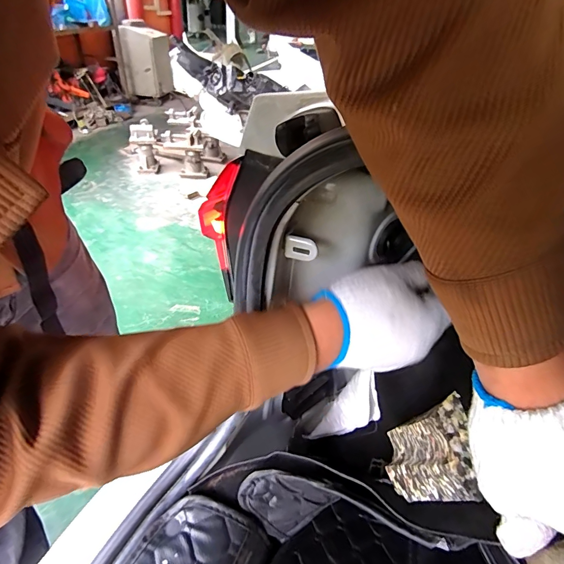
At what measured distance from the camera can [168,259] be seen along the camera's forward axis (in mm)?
1825

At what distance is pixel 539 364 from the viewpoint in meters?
0.194

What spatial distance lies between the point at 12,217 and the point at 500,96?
0.685 ft

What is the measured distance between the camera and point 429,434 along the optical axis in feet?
1.081

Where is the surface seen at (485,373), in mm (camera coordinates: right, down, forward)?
(114, 51, 213)

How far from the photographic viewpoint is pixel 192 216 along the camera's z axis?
2.144 metres

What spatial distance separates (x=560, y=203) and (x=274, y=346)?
185 millimetres

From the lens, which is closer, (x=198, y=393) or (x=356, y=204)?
(x=198, y=393)

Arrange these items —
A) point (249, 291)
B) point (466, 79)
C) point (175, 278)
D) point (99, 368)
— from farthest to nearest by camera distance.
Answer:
1. point (175, 278)
2. point (249, 291)
3. point (99, 368)
4. point (466, 79)

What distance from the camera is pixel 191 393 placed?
25.5cm

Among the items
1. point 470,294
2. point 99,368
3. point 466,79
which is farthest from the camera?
point 99,368

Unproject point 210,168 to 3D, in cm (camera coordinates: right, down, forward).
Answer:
(-48.6, -77.4, 258.6)

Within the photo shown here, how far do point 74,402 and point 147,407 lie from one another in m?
0.042

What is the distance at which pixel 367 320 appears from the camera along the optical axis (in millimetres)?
293

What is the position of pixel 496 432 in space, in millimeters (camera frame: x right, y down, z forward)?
(117, 82, 208)

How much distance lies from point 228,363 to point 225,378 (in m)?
0.010

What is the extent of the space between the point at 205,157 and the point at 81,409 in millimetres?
2687

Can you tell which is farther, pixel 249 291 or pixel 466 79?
pixel 249 291

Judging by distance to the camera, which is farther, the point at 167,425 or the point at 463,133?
the point at 167,425

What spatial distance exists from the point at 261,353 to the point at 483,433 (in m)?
0.144

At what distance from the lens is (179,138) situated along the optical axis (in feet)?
7.880

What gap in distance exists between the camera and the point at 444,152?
0.561 ft

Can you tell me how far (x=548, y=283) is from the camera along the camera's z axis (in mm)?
189
